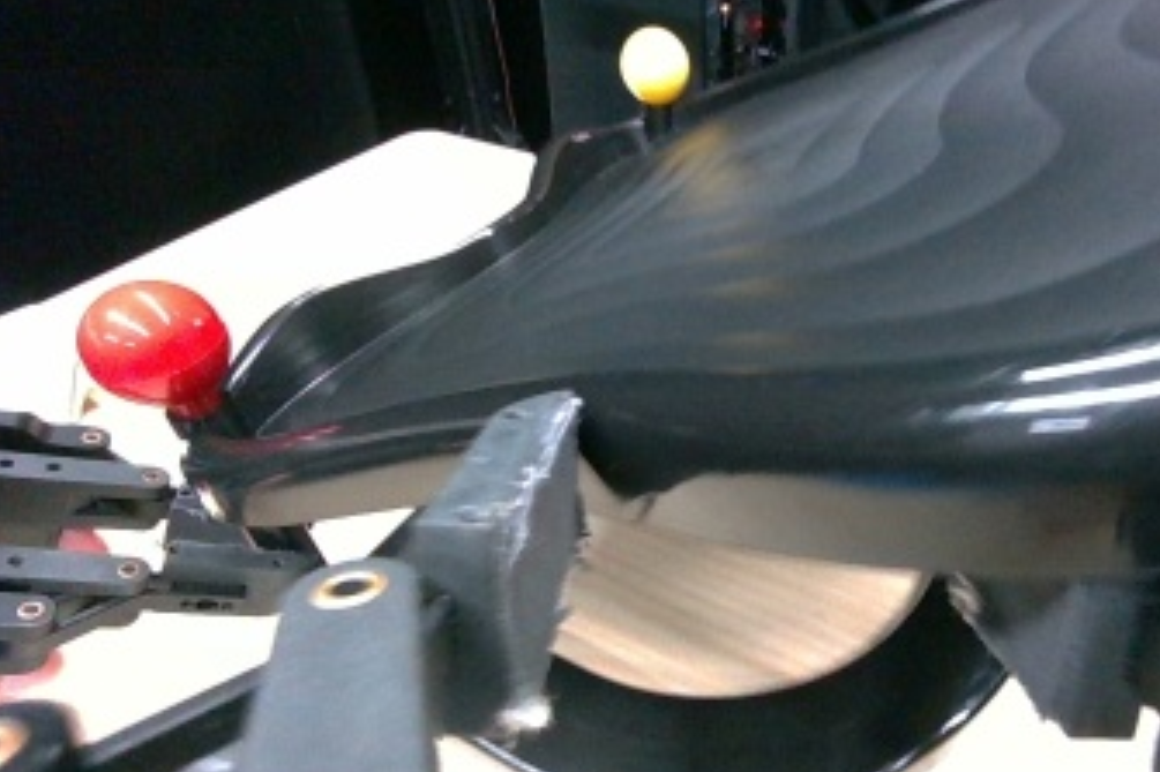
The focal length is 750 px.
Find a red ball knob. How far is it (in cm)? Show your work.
Position in the image: (150, 330)
Endpoints: (135, 401), (178, 284)
Span in the image = sqrt((178 - 135)^2 + (401 - 284)^2) = 125 px
Physical span: about 3.2 cm
Depth = focal length * physical span / span in the image = 750 * 3.2 / 125 = 19.2 cm
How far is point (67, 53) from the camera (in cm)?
95.9
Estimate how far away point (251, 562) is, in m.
0.225
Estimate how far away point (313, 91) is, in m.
1.250
